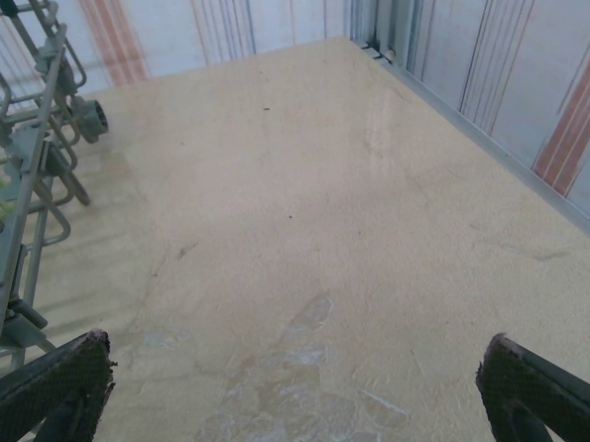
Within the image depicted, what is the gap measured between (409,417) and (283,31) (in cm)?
40.9

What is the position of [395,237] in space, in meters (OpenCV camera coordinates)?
(0.058, 0.009, 0.226)

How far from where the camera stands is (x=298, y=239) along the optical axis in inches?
9.10

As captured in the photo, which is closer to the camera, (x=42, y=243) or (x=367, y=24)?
(x=42, y=243)

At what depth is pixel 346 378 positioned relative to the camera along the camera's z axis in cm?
17.2

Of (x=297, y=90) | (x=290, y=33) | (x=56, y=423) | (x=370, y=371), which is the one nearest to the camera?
(x=56, y=423)

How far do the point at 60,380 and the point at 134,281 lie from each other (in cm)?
14.8

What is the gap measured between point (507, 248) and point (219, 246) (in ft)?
0.534

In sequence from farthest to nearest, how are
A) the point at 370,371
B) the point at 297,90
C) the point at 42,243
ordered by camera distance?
the point at 297,90 > the point at 42,243 > the point at 370,371

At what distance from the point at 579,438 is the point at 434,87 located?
0.396m

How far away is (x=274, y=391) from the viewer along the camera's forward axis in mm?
170

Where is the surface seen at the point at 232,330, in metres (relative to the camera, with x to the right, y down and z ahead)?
(-0.031, 0.054, 0.192)

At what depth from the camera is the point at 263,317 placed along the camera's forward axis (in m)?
0.196

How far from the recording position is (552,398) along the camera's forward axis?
0.070m

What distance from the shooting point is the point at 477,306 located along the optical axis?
0.192 metres

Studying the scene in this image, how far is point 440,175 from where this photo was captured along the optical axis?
0.261m

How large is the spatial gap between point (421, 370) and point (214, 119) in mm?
255

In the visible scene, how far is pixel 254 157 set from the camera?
291 millimetres

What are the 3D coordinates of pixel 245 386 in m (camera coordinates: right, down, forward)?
(-0.022, 0.074, 0.173)

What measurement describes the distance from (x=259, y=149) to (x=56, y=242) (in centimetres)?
15.2

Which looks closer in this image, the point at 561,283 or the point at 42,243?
the point at 561,283

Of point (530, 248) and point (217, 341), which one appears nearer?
point (217, 341)

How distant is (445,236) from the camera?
0.224 metres
